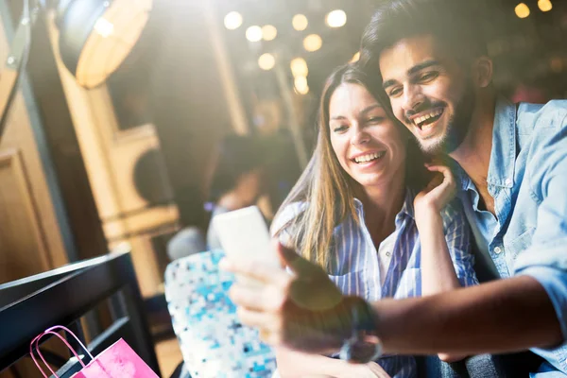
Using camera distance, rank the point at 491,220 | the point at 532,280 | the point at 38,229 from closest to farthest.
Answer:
the point at 532,280 < the point at 491,220 < the point at 38,229

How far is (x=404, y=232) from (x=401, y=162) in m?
0.16

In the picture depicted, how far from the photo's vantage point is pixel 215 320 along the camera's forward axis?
1.38 metres

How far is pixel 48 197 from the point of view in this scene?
1.94 meters

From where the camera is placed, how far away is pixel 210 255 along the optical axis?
144cm

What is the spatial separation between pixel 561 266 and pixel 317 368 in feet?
1.84

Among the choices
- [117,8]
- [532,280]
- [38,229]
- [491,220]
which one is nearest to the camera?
[532,280]

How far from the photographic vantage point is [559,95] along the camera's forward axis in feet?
4.04

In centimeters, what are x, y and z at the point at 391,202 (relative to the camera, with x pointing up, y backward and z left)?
(-3, -123, -25)

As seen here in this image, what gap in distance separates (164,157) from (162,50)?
30 cm

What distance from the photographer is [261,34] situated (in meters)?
1.38

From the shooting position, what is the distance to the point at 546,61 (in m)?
1.26

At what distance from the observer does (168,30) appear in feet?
4.73

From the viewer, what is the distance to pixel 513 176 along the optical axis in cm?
115

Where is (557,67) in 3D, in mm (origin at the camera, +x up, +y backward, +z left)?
(288, -1255, -650)

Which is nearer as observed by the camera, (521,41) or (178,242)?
(521,41)

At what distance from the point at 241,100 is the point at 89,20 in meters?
0.49

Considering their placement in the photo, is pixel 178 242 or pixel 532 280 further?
pixel 178 242

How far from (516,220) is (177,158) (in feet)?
2.95

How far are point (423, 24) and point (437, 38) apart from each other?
0.14 ft

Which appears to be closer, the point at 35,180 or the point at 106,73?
the point at 106,73

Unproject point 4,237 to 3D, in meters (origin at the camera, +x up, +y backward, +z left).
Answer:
(-0.18, -1.93, 1.02)

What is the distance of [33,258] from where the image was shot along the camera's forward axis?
1.93 m
